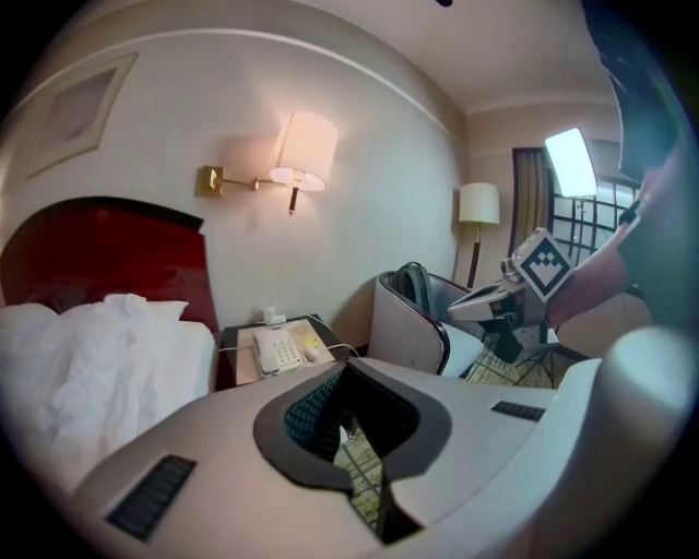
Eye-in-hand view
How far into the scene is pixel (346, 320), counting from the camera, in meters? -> Looks like 1.122 meters.
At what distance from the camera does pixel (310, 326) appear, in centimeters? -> Maybe 81.1 centimeters.
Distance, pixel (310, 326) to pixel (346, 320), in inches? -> That's roughly 14.4 inches.
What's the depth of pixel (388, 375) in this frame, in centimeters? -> Looks like 8.0 centimeters.
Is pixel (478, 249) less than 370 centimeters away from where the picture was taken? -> yes
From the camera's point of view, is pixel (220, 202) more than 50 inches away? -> no
